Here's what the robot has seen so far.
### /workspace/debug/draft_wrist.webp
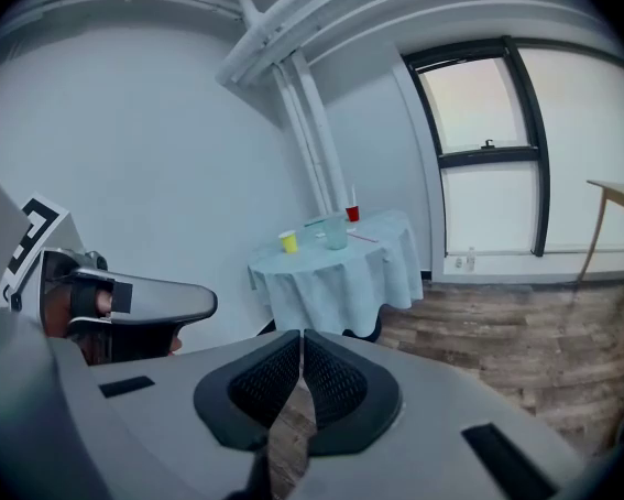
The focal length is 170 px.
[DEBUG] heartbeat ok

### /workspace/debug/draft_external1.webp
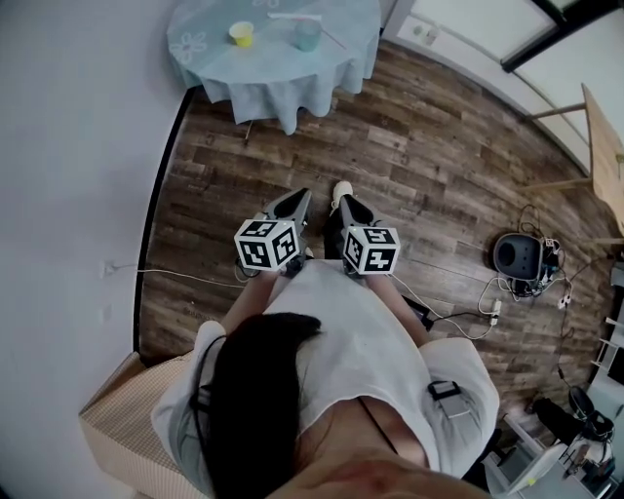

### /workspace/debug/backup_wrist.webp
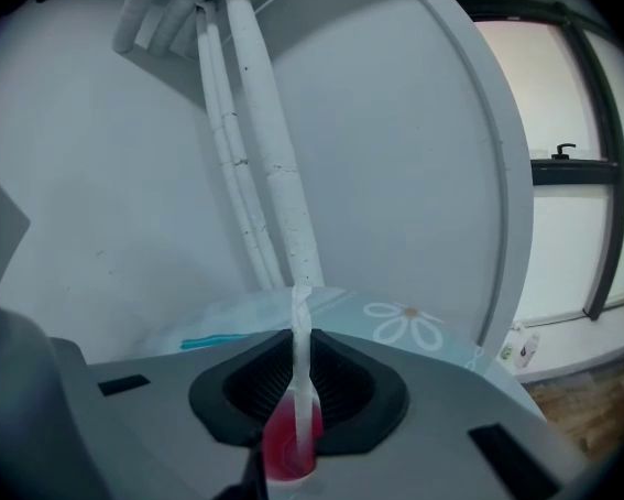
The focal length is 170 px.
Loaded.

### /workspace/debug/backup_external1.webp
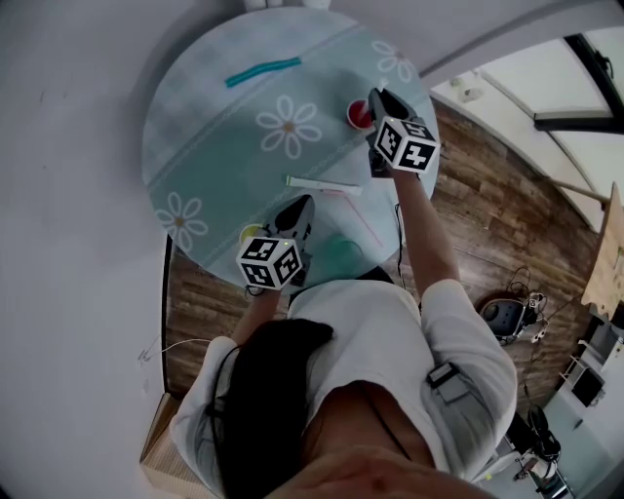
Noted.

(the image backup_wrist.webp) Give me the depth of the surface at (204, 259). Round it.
0.64 m
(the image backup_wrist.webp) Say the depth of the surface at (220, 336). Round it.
0.29 m
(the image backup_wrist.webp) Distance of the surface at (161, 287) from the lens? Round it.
0.48 m
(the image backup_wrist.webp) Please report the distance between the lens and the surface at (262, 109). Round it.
0.32 m
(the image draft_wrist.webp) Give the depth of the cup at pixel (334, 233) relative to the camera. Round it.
0.53 m
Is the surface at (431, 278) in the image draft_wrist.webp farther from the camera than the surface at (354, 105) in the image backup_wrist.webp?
Yes
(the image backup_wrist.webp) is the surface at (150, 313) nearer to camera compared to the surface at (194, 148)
Yes
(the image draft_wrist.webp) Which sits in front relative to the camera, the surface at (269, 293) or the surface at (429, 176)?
The surface at (269, 293)
